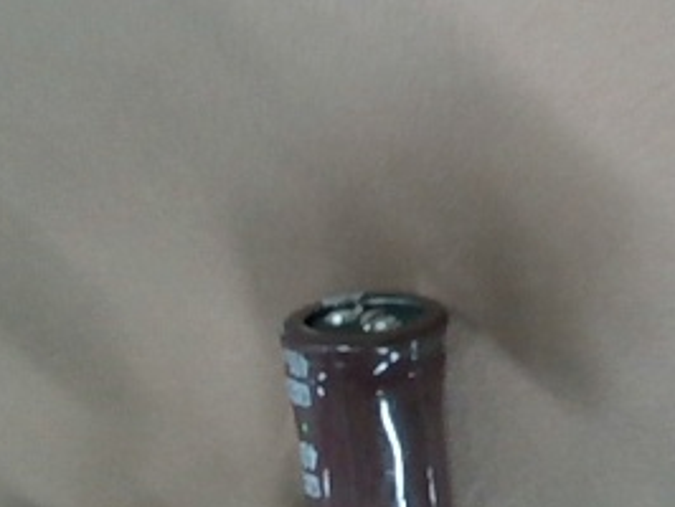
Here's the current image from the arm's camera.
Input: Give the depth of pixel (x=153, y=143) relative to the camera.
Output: 7.4 inches
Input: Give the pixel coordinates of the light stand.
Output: I can't see the light stand here.
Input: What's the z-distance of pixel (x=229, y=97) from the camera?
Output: 7.3 inches
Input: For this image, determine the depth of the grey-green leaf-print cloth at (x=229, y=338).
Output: I can't tell, because I don't see any grey-green leaf-print cloth.
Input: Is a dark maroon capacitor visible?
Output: Yes
